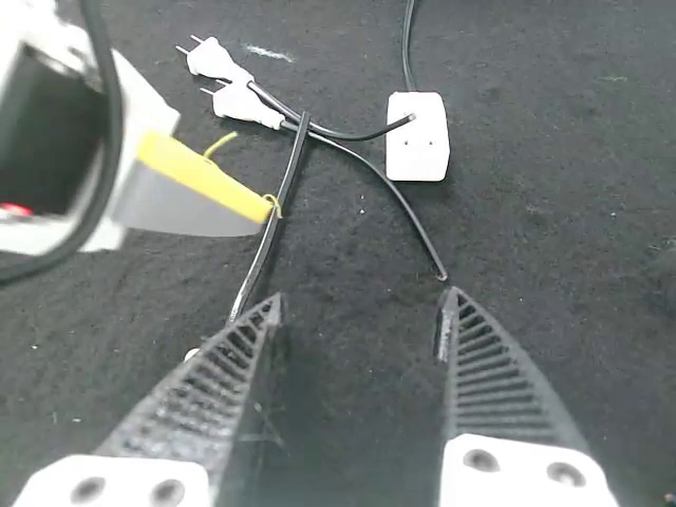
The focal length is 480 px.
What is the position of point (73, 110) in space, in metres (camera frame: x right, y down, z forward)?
(-0.052, -0.028, 0.097)

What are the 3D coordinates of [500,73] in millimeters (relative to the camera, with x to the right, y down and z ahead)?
(101, -104, 288)

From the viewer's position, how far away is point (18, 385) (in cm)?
19.9

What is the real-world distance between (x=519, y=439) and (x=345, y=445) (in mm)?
104

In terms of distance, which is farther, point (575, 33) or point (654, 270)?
point (575, 33)

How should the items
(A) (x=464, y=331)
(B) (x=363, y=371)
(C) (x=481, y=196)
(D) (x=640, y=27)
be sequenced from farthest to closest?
(D) (x=640, y=27) → (C) (x=481, y=196) → (B) (x=363, y=371) → (A) (x=464, y=331)

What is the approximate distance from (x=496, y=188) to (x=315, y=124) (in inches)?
4.01

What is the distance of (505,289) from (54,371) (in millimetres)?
196

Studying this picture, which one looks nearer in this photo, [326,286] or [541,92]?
[326,286]

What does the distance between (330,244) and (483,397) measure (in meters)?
0.14

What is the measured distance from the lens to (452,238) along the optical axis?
0.23 m

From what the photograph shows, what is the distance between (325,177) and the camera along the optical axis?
249 millimetres

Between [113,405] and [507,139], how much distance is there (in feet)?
0.75

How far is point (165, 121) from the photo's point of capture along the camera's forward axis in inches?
4.28

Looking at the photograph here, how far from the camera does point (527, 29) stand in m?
0.31

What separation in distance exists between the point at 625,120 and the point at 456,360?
0.22m

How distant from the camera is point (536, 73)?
0.939ft

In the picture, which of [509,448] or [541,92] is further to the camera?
[541,92]

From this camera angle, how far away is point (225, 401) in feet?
0.29

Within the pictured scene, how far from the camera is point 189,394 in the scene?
90 mm

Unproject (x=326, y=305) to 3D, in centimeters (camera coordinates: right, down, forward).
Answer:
(-0.2, 2.6, 21.2)

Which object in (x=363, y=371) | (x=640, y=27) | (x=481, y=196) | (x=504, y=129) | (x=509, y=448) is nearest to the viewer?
(x=509, y=448)

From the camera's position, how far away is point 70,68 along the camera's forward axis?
9.4cm
